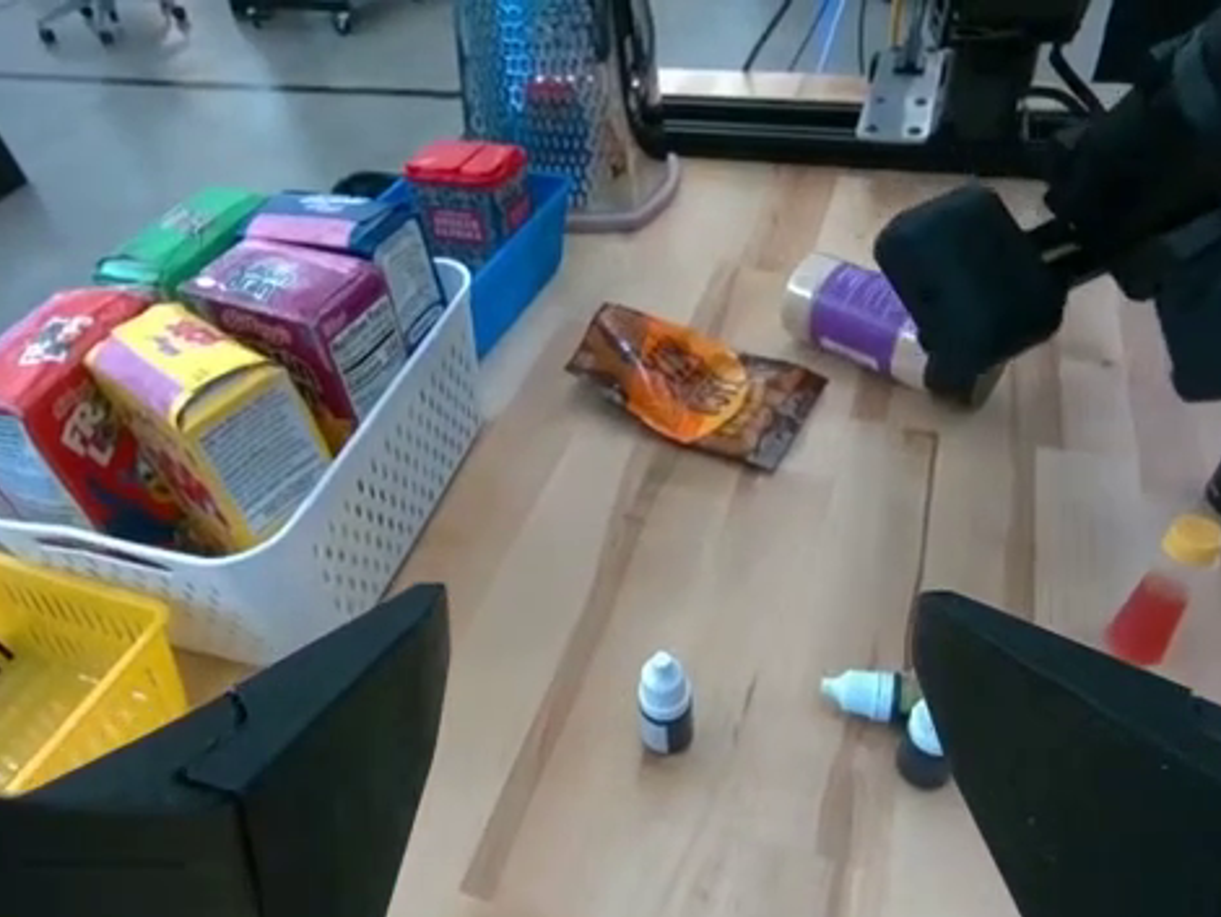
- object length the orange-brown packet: 120 mm
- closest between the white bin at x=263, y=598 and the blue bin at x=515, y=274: the white bin
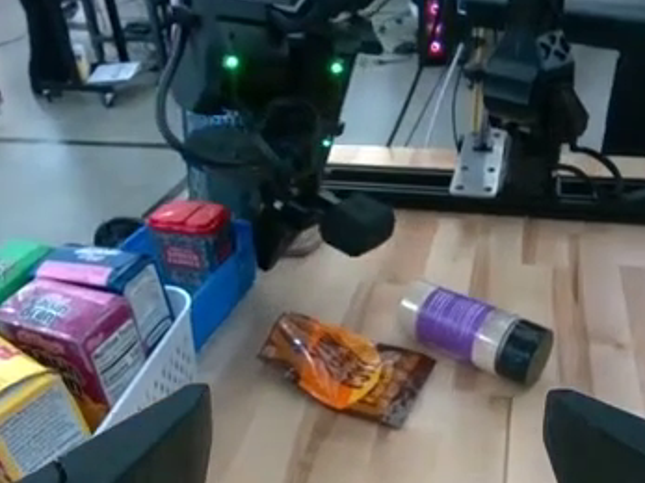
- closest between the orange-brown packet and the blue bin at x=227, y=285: the orange-brown packet
